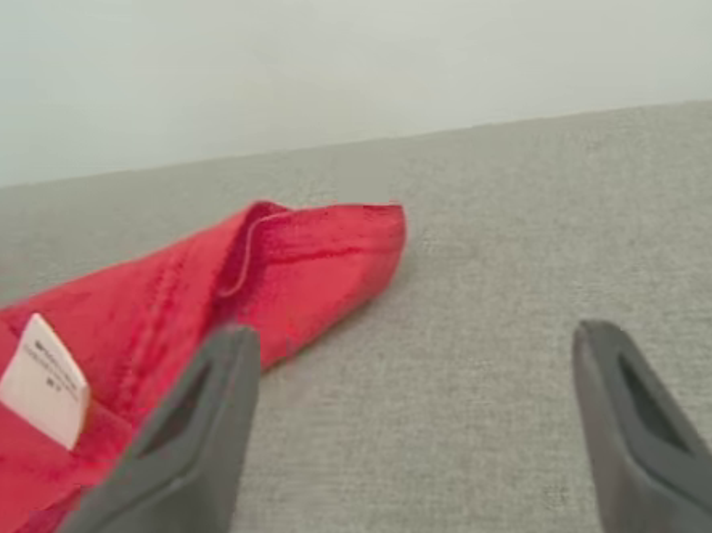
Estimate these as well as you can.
camera-nearest of the point at (677, 199) and the point at (262, 126):
The point at (677, 199).
the point at (519, 101) z distance from camera:
57.2 cm.
range the point at (298, 188) to the point at (519, 101):
25.1 cm.
